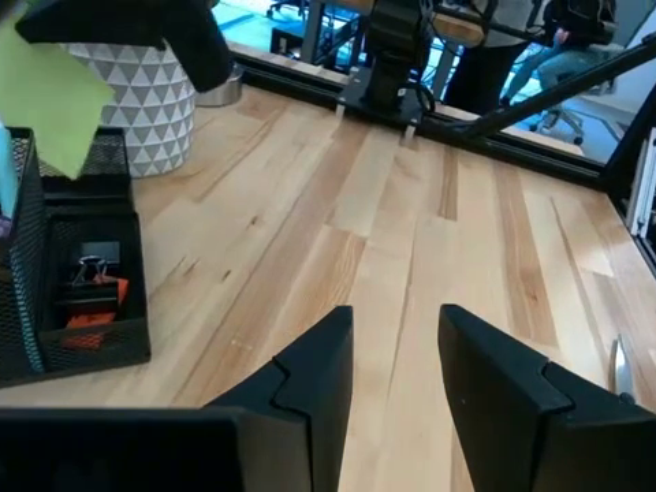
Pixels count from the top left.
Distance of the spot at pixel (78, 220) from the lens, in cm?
About 31.1 cm.
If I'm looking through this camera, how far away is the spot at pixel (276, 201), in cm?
About 44.2 cm.
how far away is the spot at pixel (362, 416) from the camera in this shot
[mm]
About 269 mm.
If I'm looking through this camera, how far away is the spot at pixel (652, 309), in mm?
About 419 mm.
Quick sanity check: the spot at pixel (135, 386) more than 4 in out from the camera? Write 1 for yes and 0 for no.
1
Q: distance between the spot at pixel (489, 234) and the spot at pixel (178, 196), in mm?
About 320 mm.
